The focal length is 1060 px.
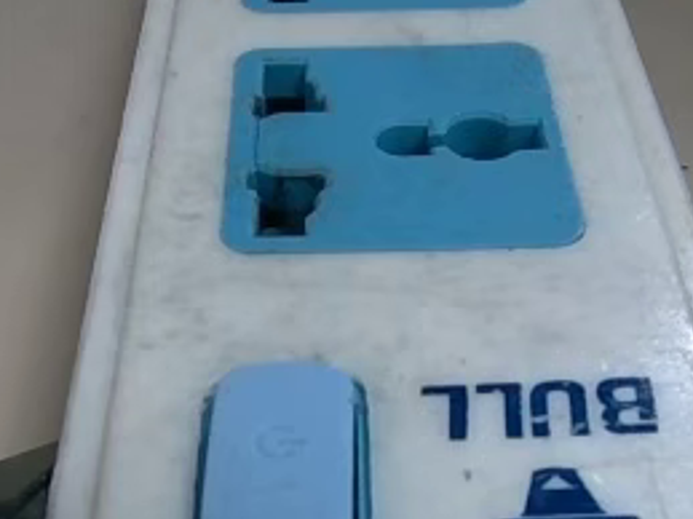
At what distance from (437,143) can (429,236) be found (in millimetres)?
15

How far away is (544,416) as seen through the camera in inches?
3.25

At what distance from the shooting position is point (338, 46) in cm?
12.1

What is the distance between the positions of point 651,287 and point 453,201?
2.0 cm

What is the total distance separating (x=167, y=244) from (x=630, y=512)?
4.7 cm

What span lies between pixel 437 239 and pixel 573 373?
0.02 m

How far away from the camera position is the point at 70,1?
18.8cm

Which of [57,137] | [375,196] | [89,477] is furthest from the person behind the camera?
[57,137]

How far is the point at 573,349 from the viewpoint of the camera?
0.289 feet

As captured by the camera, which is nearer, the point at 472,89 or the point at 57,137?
the point at 472,89

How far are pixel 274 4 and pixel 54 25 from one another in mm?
69

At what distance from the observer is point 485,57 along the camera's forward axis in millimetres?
119

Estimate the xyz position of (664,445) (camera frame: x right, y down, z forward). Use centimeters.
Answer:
(2.4, 1.4, 8.1)

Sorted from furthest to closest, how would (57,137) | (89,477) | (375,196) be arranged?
(57,137) > (375,196) > (89,477)

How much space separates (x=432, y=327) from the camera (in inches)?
3.53

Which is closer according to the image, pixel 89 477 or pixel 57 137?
pixel 89 477

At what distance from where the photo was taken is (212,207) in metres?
0.10

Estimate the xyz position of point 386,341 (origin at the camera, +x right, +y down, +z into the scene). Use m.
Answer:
(0.003, 0.007, 0.089)

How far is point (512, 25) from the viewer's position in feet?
0.41

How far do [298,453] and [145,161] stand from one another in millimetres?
43

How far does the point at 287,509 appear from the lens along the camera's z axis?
72 mm

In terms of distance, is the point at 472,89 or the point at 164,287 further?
the point at 472,89

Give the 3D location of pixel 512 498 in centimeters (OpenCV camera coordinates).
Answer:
(1.2, 1.8, 7.7)
